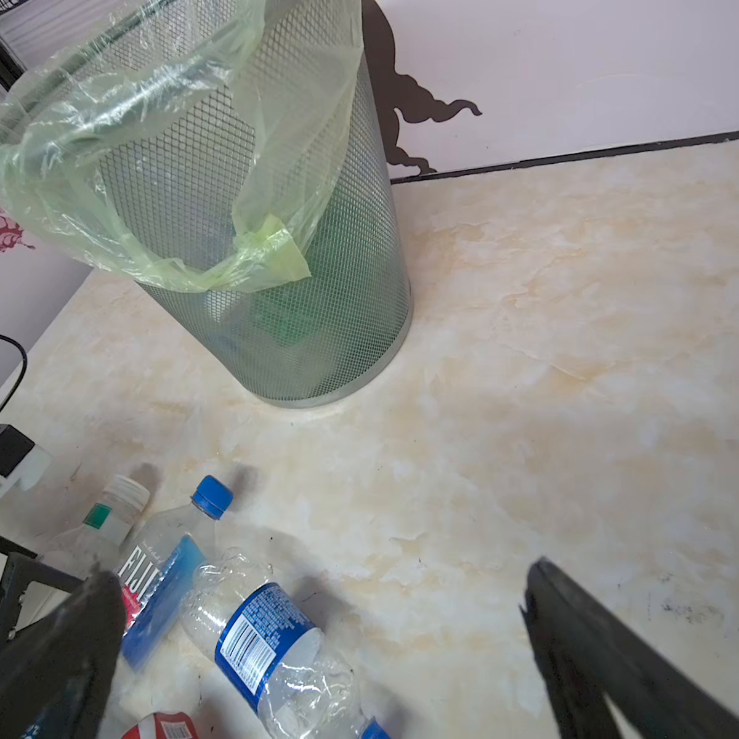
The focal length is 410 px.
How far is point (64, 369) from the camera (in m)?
0.616
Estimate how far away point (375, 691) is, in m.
0.262
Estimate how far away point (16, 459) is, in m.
0.319
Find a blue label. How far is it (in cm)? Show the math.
Pixel: (268, 624)
Edges: (228, 622), (281, 658)
Size in the image = sqrt((281 - 228)^2 + (658 - 622)^2) = 64 px
True size ≈ 4.0 cm
Distance = focal length * true size / size in the image = 410 * 4.0 / 64 = 25.6 cm
